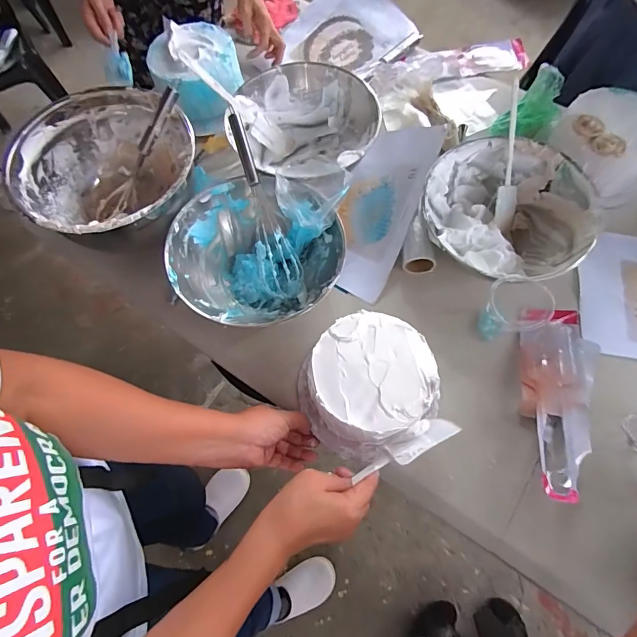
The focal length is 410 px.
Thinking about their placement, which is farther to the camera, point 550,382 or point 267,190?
point 267,190

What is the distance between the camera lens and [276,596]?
1.042m

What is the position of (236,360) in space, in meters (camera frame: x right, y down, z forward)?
(-0.122, 0.063, 0.607)

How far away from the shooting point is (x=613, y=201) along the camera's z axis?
0.705 m

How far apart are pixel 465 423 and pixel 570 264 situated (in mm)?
262

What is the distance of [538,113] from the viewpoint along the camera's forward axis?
740 millimetres

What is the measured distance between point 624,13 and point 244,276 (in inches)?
32.53

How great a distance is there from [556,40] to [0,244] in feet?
6.768

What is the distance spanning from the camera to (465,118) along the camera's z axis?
777mm

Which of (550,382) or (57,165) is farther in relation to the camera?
(57,165)

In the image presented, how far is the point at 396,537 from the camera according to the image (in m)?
1.170

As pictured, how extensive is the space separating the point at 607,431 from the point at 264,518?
0.471m

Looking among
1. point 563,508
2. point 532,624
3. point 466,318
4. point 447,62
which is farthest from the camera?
point 532,624

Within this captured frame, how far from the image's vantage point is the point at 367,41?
87.5 centimetres

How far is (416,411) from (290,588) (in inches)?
36.84

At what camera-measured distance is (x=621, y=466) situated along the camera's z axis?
1.727 feet

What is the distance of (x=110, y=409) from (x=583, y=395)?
1.846 feet

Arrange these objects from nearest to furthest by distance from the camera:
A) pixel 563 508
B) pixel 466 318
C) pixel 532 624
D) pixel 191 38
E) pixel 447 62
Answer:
pixel 563 508
pixel 466 318
pixel 191 38
pixel 447 62
pixel 532 624

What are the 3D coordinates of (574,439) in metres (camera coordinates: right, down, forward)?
(0.320, 0.151, 0.505)

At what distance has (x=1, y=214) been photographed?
1723 mm

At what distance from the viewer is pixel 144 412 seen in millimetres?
414

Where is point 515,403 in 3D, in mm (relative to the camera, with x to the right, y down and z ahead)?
(272, 118, 557)

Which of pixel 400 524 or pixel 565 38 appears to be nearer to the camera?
pixel 565 38
